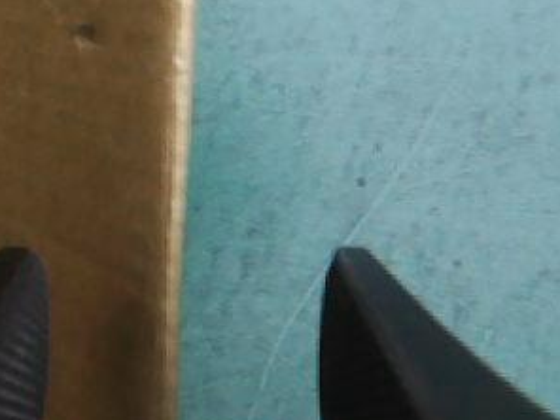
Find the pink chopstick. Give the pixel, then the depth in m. This photo doesn't show any pink chopstick.
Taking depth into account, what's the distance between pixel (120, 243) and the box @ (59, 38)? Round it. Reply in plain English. A straight line from pixel (120, 243) to the box @ (59, 38) would be 0.04 m long.
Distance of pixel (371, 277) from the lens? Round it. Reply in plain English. The image puts pixel (371, 277) at a depth of 0.11 m.
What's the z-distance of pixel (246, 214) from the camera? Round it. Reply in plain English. The depth of pixel (246, 214) is 0.23 m.
